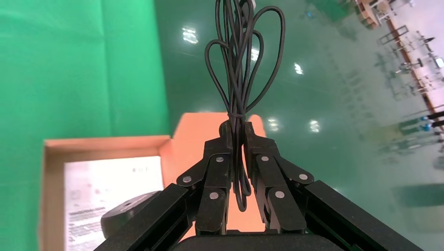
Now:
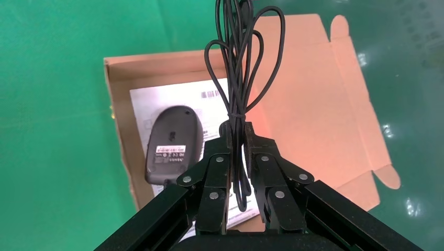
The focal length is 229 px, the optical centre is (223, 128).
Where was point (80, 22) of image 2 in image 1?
[32, 103]
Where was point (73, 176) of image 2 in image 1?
out of view
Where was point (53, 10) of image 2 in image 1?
[9, 93]
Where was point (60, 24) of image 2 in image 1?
[13, 104]
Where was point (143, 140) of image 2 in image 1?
[67, 209]
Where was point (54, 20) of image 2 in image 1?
[8, 100]
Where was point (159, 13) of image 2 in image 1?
[108, 100]
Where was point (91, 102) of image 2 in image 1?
[23, 173]
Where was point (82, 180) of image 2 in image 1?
out of view
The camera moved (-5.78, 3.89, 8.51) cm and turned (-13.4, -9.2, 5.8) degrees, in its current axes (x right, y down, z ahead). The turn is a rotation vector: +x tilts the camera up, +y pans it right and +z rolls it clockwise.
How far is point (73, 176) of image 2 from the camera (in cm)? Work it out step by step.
Match in image 1: out of view, so can't triangulate
Estimated depth ≈ 25.0 cm
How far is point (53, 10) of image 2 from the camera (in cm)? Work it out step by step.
Match in image 1: (9, 93)
Lens distortion: small
Corrected for the turn = (9, 93) rotated by (13.4, 9.2, -5.8) degrees = (56, 62)
Parallax in y = 62 - 10 = 52 px
Pixels from centre = 62 - 128 = -66 px
Depth = (focal length × move down - pixels from centre × move ahead) / parallax = (229 × 3.89 - (-66) × 8.51) / 52 = (890.81 - (-561.66)) / 52 = 1452.47 / 52 = 27.9 cm
